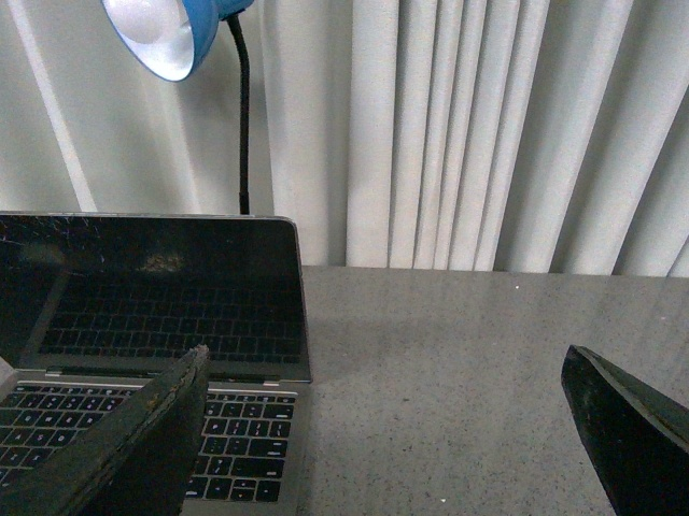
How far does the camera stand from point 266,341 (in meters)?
0.379

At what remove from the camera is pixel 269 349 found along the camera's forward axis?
1.271ft

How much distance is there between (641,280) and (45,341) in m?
0.734

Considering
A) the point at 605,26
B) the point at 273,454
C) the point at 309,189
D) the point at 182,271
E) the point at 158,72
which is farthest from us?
the point at 309,189

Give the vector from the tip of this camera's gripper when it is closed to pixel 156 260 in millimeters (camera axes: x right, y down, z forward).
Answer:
(-150, -24, 221)

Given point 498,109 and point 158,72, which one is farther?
point 498,109

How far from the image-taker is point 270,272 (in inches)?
12.69

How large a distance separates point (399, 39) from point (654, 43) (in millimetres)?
279

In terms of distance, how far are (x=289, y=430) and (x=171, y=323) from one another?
13.9 cm

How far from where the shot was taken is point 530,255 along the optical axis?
0.616m

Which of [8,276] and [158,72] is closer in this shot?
[8,276]

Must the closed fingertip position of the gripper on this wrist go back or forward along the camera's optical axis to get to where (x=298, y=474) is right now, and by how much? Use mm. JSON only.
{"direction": "forward", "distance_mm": 240}

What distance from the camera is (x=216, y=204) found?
0.594 metres

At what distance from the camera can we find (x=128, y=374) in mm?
426

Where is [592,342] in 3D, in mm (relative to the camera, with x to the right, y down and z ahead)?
(286, 92, 491)

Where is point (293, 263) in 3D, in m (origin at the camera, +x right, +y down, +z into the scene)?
(-0.038, 0.000, 0.314)

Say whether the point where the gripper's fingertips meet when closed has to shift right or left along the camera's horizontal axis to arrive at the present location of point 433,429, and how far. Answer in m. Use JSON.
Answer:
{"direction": "right", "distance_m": 0.072}

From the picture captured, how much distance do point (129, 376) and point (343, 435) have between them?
22.5 cm

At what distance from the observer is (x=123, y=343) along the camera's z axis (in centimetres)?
39.3

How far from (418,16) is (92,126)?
0.415 metres

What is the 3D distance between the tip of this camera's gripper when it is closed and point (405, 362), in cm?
37.4

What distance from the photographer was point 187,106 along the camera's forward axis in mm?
512

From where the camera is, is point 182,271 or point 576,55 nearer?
point 182,271

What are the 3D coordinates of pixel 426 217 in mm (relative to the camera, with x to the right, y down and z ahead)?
(109, -61, 574)

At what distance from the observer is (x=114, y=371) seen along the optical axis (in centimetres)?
42.4

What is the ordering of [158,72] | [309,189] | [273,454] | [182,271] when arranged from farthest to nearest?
[309,189]
[158,72]
[273,454]
[182,271]

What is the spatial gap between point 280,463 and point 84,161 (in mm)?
455
